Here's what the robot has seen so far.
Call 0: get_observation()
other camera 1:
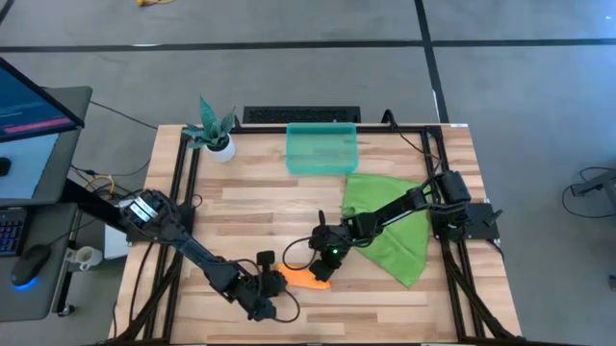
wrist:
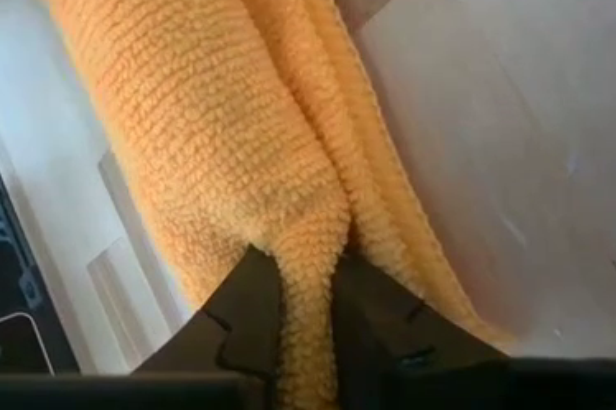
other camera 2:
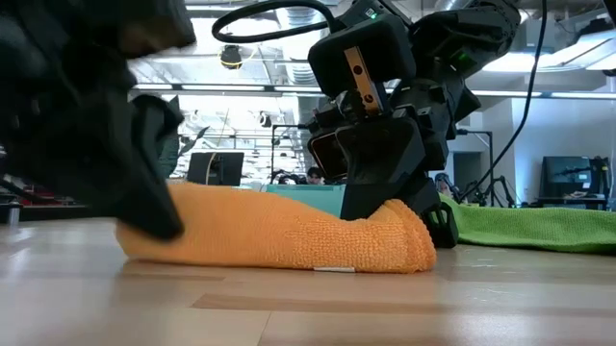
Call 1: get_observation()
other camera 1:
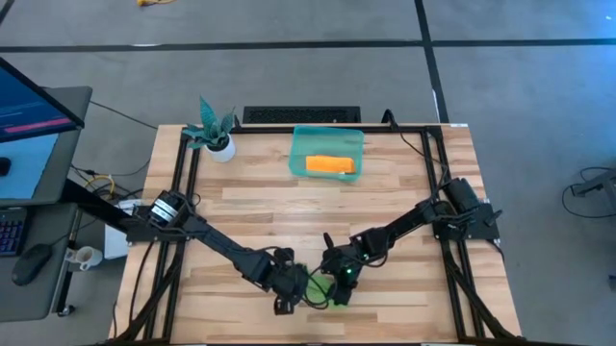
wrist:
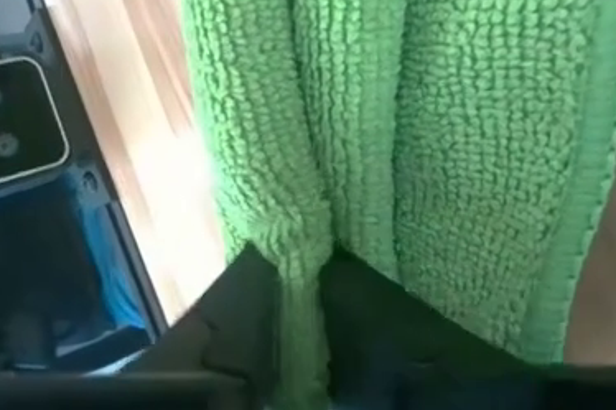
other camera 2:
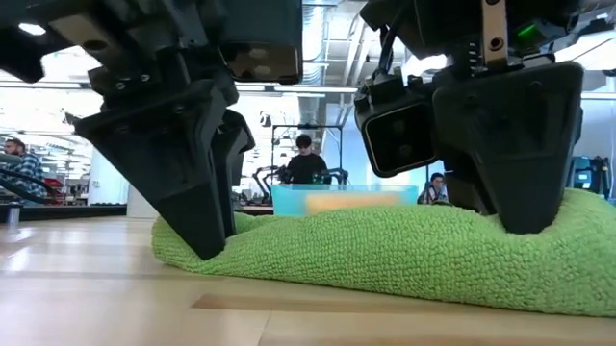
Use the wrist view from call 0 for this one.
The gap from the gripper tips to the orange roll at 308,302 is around 2.0 centimetres.
